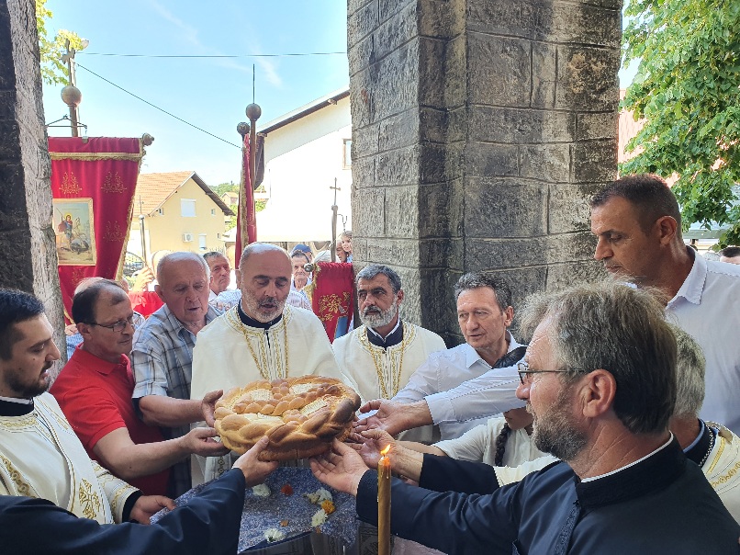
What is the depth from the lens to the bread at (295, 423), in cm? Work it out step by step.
Opposite edges: (213, 424), (359, 407)
Real span parallel to the image plane ≈ 35.5 cm
Span in the image = √((359 - 213)² + (424 - 407)²) = 147 px
Focal length ≈ 560 px
Depth = focal length · real span / span in the image = 560 · 35.5 / 147 = 135.2 cm
